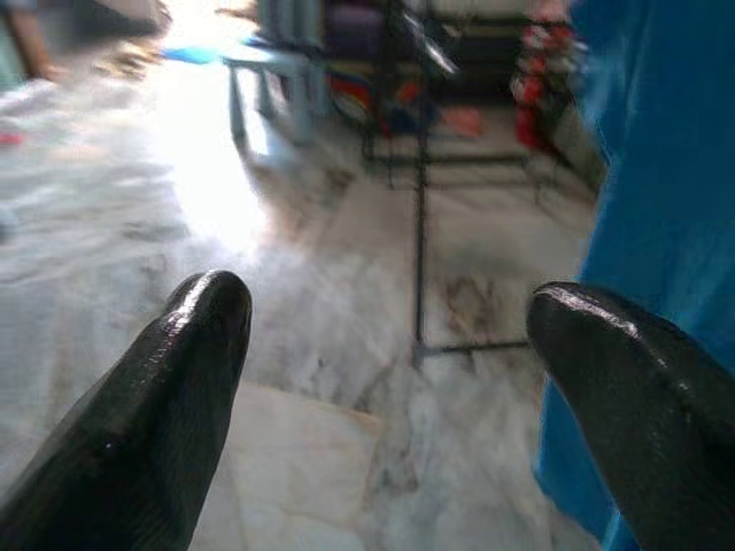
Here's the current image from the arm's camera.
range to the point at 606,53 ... 32.7 cm
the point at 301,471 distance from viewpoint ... 80.3 cm
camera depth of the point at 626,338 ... 7.3 cm
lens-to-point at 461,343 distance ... 102.9 cm
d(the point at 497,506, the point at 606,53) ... 71.4 cm
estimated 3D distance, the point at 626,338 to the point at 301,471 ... 81.8 cm
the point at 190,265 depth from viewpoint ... 116.3 cm
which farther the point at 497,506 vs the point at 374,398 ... the point at 374,398
